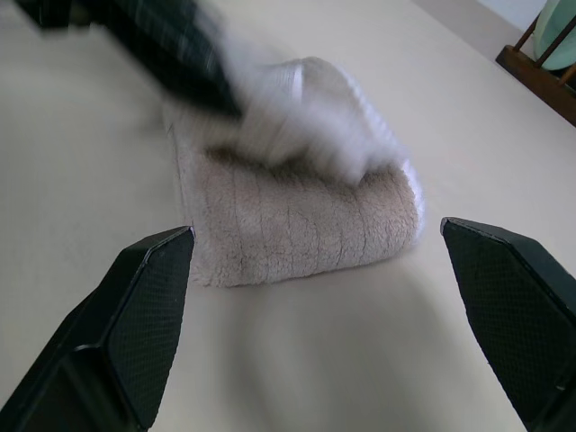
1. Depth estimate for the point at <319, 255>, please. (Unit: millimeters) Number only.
159
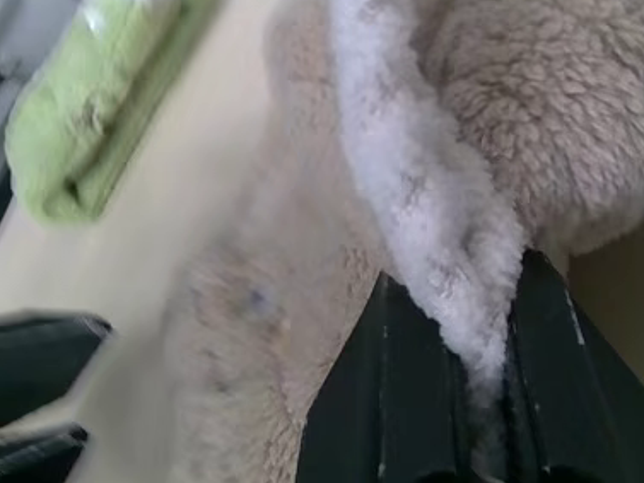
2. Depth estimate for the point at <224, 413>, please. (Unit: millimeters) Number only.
129
